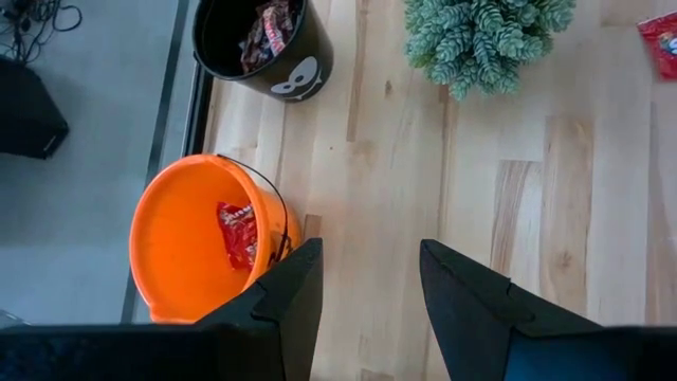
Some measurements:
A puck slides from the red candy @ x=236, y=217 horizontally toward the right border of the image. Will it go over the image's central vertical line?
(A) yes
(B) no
(A) yes
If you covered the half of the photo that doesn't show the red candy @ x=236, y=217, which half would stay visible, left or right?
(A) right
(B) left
(B) left
